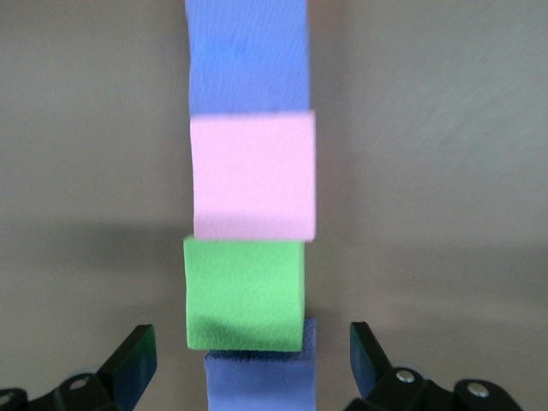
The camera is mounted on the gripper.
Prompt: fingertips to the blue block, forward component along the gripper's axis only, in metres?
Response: 0.008m.

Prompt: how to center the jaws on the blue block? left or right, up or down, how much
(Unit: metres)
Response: 0.002m right, then 0.034m down.

